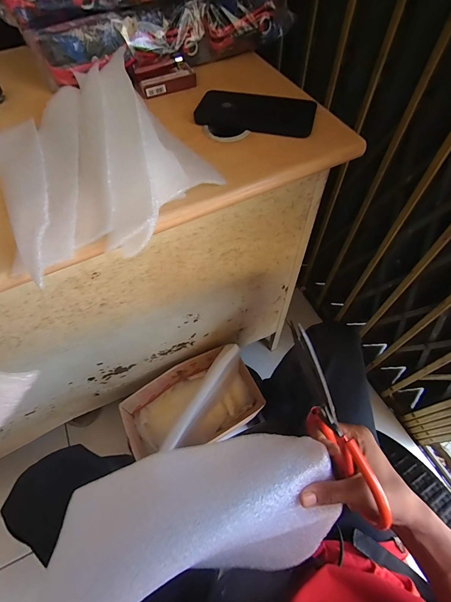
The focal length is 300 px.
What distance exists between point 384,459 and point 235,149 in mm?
408

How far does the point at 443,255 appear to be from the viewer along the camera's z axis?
0.60m

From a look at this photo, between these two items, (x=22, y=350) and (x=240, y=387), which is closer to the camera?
(x=22, y=350)

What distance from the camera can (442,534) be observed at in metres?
0.30

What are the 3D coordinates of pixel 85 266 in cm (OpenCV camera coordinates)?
(-17.6, -4.4, 38.0)

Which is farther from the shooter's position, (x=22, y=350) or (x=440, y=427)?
(x=440, y=427)

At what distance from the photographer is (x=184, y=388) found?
0.84 m

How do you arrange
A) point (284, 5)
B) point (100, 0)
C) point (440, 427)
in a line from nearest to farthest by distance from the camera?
point (100, 0) < point (284, 5) < point (440, 427)

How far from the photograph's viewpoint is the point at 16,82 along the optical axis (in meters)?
0.49

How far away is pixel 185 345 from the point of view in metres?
0.73

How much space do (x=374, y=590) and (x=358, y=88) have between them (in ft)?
2.85

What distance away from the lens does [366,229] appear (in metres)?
0.74

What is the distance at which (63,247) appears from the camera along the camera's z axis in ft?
1.02

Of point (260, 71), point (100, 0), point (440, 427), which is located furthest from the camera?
point (440, 427)

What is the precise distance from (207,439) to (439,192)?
29.60 inches

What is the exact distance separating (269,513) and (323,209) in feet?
2.57

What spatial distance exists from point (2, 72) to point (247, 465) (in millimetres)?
687

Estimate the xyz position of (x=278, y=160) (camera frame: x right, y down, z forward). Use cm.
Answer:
(7.0, -18.6, 40.2)

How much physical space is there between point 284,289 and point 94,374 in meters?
0.46

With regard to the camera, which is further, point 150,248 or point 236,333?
point 236,333

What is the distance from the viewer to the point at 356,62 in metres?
0.63

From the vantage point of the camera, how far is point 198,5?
18.14 inches

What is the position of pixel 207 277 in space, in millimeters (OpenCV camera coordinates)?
(-32, -41, 532)
